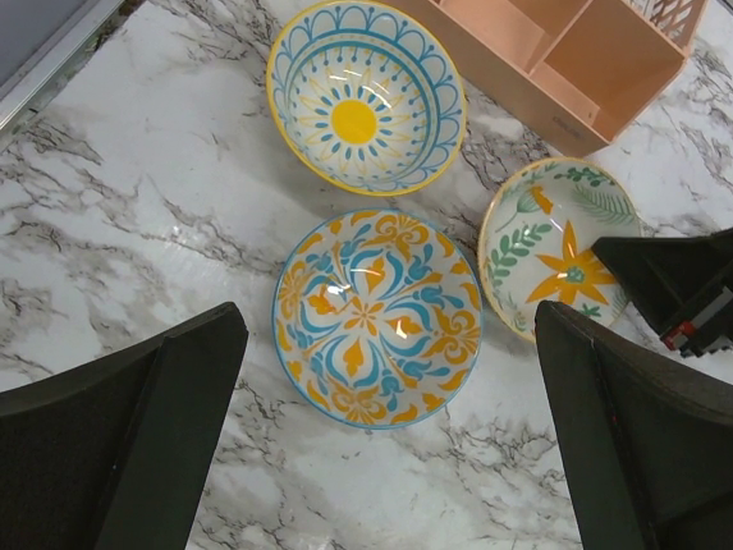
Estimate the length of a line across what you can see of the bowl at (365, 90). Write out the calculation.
True size ≈ 12.2 cm
Opposite edges: (291, 22), (441, 172)
Apparent size = √((441 − 291)² + (172 − 22)²) = 212 px
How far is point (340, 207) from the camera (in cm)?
33.4
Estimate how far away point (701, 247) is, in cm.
29.7
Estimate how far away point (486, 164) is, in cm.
38.2
